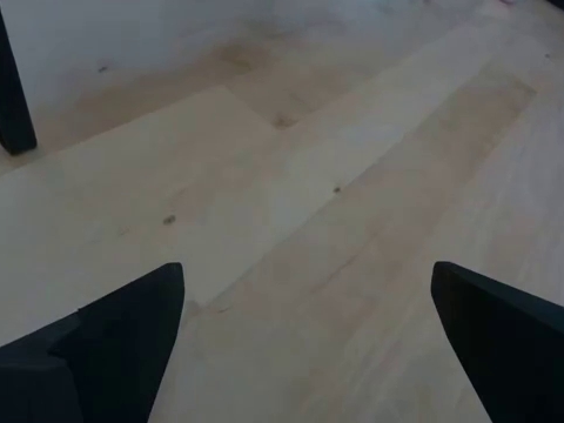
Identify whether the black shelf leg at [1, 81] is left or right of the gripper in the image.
left
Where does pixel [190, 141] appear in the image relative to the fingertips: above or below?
above
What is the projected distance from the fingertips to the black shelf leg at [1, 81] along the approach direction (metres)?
0.043 m
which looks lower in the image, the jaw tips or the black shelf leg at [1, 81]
the jaw tips
